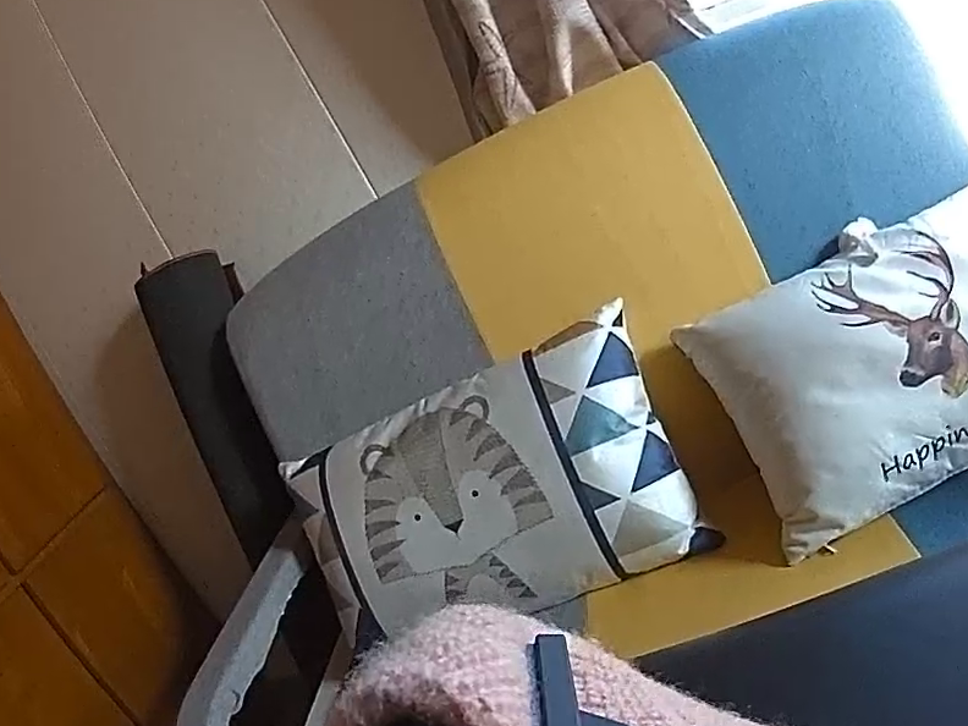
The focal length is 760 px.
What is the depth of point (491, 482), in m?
0.905
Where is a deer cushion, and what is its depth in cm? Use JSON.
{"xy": [865, 380], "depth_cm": 74.5}
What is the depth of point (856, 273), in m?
0.788
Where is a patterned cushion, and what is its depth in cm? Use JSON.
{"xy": [533, 484], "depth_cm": 88.9}
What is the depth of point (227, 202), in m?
1.200
